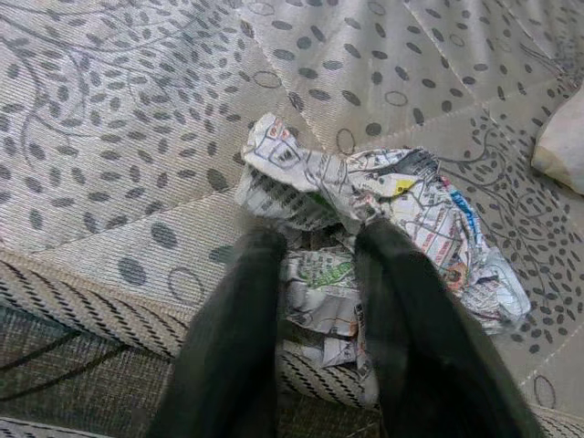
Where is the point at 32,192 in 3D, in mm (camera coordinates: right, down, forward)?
(-64, -6, 92)

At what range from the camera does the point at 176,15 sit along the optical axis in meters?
0.131

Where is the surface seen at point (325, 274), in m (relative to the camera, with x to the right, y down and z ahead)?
(0.010, 0.016, 0.104)

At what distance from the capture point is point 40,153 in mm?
96

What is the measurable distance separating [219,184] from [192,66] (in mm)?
46

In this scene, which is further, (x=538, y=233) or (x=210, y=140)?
(x=538, y=233)

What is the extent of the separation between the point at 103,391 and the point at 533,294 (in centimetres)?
14.7

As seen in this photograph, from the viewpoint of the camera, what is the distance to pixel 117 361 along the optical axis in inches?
3.39

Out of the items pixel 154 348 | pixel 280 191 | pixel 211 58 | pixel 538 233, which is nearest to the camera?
pixel 154 348

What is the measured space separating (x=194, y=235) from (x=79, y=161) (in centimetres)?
3.6

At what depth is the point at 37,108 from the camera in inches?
3.96

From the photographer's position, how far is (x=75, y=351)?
0.276ft

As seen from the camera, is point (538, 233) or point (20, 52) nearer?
point (20, 52)

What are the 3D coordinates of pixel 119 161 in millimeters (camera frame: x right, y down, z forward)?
(-48, -16, 103)

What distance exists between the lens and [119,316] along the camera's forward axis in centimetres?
8.6

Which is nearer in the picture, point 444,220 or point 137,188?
point 137,188

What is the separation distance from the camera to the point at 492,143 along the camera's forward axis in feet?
0.558

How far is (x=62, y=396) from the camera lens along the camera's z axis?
8.8 cm

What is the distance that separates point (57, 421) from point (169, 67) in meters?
0.104

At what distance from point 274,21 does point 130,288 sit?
117mm

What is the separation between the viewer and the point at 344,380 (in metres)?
0.092

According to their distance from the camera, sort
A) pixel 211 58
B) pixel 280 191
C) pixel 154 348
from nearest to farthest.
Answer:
pixel 154 348 < pixel 280 191 < pixel 211 58

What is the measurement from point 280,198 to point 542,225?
123 millimetres
